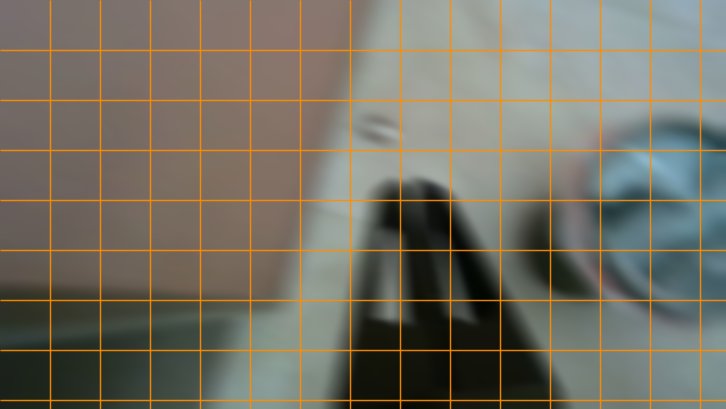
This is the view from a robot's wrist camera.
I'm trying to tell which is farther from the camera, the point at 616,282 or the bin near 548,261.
The bin near 548,261

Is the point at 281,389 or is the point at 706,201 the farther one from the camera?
The point at 281,389

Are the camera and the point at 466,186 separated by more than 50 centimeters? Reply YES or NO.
YES

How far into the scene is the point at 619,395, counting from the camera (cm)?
69.8 centimeters

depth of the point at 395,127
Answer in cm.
81.4 centimeters

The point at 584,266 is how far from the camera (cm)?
49.0 centimeters

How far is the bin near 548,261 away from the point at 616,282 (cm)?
20.2 centimeters

